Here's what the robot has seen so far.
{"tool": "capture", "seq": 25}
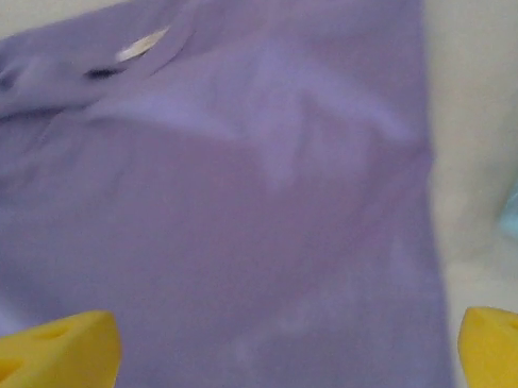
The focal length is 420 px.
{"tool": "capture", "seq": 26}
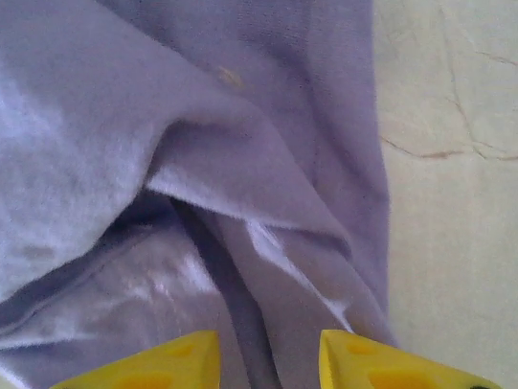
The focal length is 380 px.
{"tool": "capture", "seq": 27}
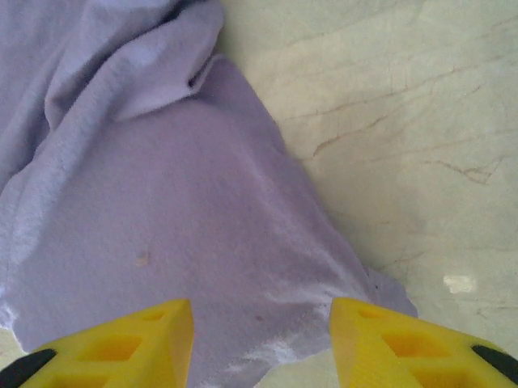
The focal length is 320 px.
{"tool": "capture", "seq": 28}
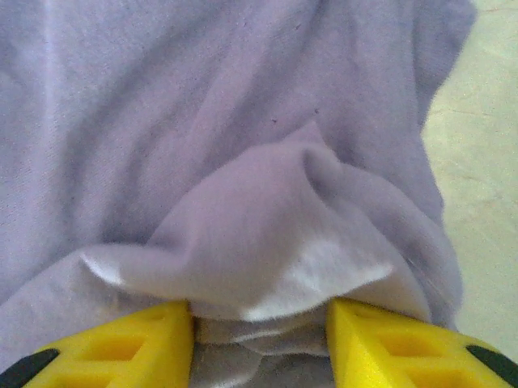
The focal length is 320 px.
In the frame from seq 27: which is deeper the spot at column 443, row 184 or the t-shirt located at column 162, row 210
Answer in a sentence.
Between the spot at column 443, row 184 and the t-shirt located at column 162, row 210, the one lying at greater depth is the t-shirt located at column 162, row 210.
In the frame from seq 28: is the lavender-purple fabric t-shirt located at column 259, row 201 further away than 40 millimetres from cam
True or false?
true
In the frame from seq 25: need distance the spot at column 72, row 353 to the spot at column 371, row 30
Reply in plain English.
Straight-line distance, the spot at column 72, row 353 to the spot at column 371, row 30: 317 millimetres.
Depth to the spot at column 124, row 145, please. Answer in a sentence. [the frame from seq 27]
Measured from the camera, the spot at column 124, row 145 is 140 millimetres away.
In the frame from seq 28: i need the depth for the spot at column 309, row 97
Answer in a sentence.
The depth of the spot at column 309, row 97 is 92 millimetres.
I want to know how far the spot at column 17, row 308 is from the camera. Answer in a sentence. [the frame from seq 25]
The spot at column 17, row 308 is at a depth of 343 millimetres.
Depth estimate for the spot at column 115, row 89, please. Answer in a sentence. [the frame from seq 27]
The z-distance from the camera to the spot at column 115, row 89 is 124 millimetres.
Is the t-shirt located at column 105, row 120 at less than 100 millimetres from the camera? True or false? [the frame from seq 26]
true
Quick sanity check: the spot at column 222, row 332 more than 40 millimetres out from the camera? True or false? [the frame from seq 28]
true
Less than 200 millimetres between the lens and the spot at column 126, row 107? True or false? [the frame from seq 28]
true
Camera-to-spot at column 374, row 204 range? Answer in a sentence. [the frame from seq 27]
The spot at column 374, row 204 appears at a camera distance of 119 millimetres.
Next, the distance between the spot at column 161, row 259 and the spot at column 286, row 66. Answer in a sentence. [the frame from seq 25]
A string stretched from the spot at column 161, row 259 to the spot at column 286, row 66 would measure 181 millimetres.
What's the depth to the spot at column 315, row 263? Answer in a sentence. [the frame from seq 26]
Along the camera's viewing axis, the spot at column 315, row 263 is 100 millimetres out.
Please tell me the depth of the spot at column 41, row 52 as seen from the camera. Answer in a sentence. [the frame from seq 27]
Looking through the camera, the spot at column 41, row 52 is about 147 millimetres away.
